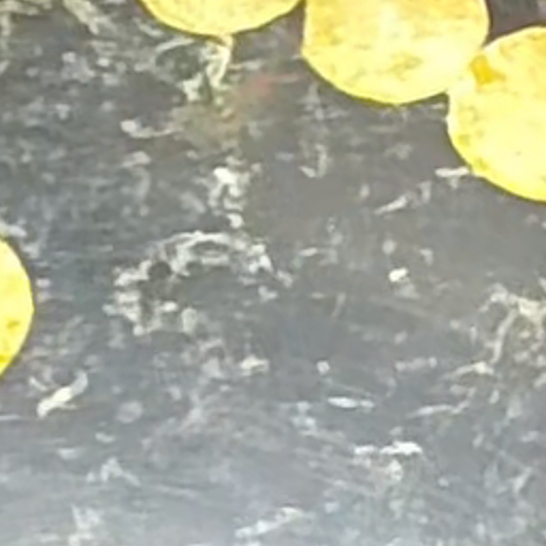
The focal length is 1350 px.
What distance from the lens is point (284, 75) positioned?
594 millimetres

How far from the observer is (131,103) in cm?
59.0

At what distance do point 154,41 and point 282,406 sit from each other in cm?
18.2

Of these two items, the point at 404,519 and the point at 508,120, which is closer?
the point at 404,519

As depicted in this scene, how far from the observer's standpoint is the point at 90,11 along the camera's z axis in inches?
23.96

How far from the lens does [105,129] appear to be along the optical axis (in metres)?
0.585

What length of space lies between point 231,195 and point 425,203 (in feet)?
0.268

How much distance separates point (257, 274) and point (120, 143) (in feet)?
0.282

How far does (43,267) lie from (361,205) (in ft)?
0.441

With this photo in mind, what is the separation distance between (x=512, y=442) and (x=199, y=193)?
16.6cm

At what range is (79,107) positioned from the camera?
1.936 feet

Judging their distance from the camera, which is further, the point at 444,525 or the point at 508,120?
the point at 508,120

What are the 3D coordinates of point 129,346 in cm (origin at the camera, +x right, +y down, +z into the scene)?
(-5.7, 2.9, 53.9)

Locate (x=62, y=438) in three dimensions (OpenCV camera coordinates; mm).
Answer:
(-81, 64, 523)

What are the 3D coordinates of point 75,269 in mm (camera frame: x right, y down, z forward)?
(-81, -1, 554)

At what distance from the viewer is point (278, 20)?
0.605m

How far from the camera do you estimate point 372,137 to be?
1.903ft

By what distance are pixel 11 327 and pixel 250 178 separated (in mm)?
118

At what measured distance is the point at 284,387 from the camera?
53.2 cm

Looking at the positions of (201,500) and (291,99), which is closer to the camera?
(201,500)

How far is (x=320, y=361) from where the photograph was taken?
1.761 feet
